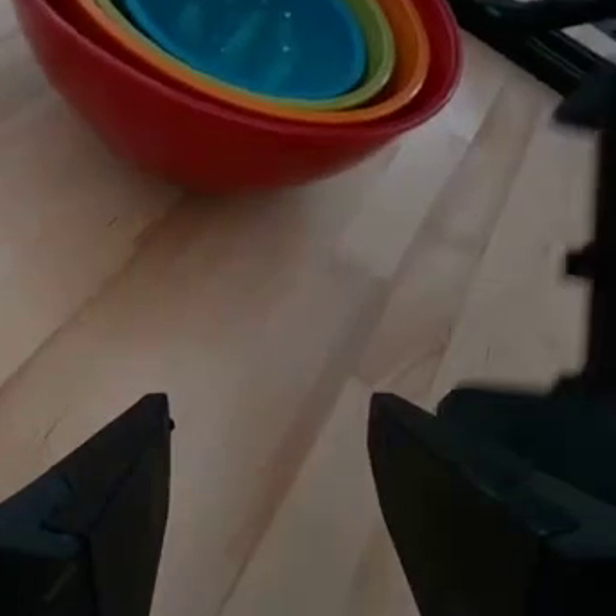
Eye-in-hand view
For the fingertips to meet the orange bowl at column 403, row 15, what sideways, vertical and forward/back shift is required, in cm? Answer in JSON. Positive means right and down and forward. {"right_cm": 9.6, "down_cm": -10.8, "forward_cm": 29.5}
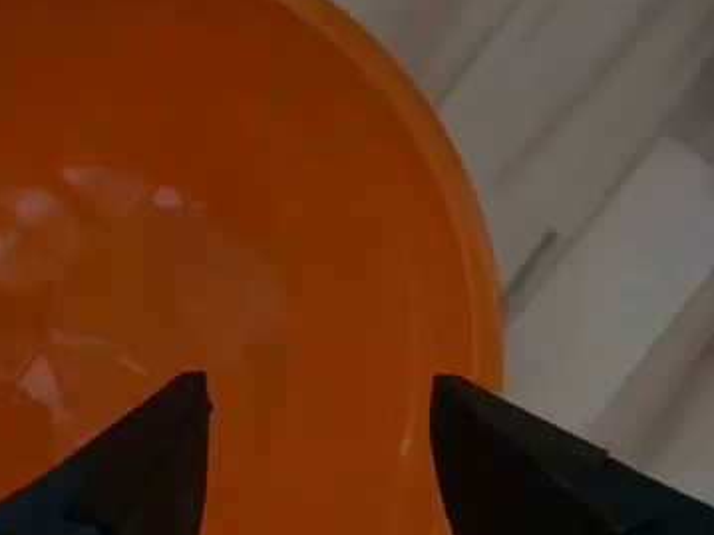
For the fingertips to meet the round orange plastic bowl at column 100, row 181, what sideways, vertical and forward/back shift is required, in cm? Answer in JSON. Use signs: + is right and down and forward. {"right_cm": -7.3, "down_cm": -1.5, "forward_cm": 13.3}
